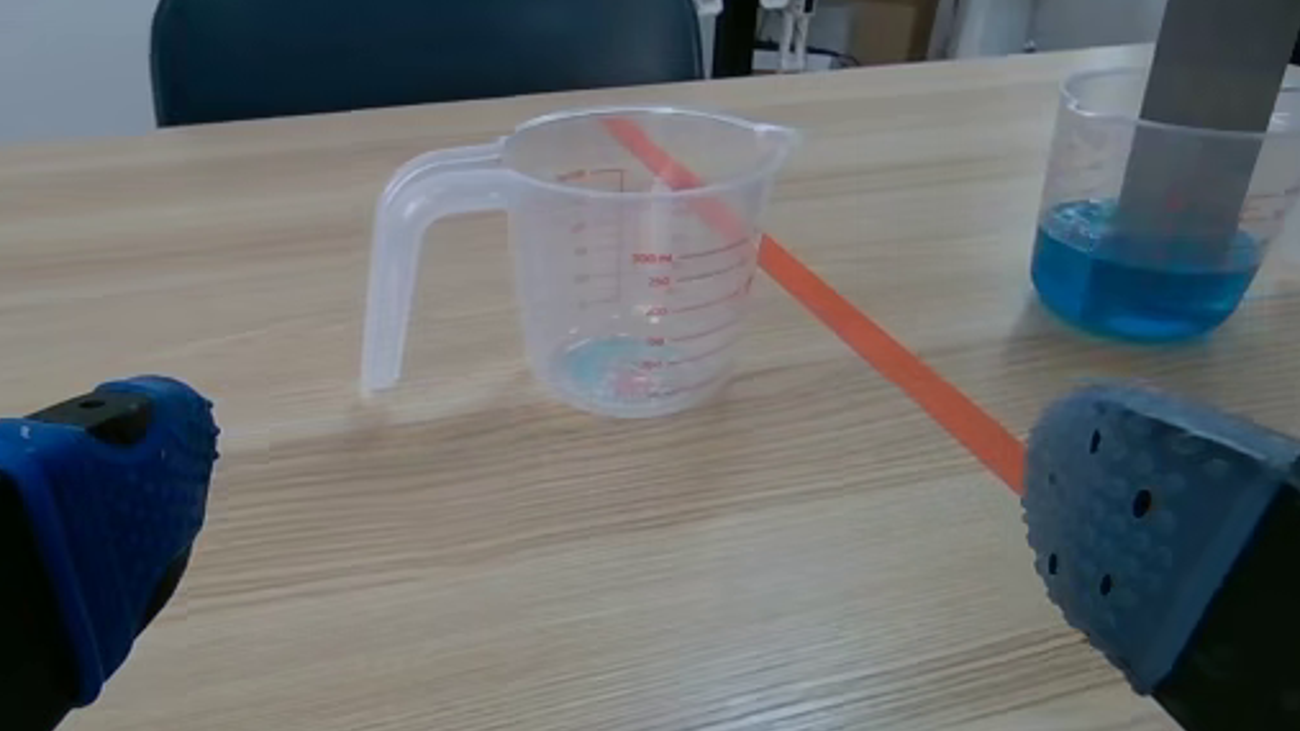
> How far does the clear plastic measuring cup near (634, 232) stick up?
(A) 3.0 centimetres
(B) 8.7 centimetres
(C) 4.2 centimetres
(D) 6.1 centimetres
(B)
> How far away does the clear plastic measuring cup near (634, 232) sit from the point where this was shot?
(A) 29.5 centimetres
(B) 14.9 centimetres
(A)
